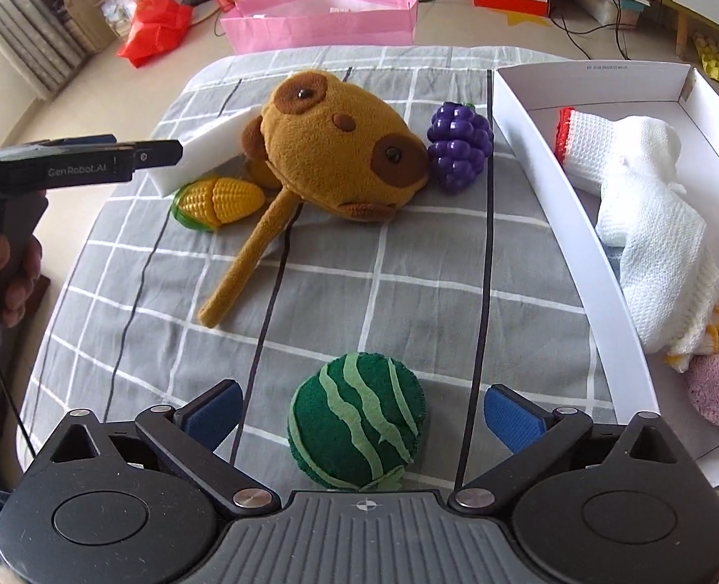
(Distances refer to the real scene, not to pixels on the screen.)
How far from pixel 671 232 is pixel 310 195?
0.667 feet

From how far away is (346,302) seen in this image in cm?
23.1

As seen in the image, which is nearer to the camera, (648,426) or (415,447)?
(648,426)

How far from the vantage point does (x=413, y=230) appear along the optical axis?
0.24 meters

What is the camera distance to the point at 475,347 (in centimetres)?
20.2

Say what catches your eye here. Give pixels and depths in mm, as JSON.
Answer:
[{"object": "white box", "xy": [589, 199], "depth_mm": 210}, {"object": "green striped watermelon ball", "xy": [354, 421], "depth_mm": 165}, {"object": "grey checked cloth", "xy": [367, 279], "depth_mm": 234}, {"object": "brown plush toy", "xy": [338, 153], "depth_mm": 212}, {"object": "toy corn cob", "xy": [217, 205], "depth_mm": 258}]

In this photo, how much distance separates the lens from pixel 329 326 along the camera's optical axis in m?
0.23

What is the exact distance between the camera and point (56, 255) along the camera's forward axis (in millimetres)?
845

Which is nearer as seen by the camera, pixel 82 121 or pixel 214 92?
pixel 214 92

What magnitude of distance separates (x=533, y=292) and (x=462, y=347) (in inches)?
2.17

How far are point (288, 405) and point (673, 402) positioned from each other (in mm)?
234

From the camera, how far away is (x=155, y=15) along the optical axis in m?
1.02

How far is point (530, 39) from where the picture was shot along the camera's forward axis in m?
0.72

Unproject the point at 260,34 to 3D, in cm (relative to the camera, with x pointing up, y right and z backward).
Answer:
(33.8, -13.1, -39.9)

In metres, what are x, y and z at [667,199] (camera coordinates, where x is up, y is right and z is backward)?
(0.046, 0.149, -0.133)

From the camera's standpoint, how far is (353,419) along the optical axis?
16.6 cm

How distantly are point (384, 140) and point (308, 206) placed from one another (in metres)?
0.08

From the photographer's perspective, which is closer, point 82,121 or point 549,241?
point 549,241
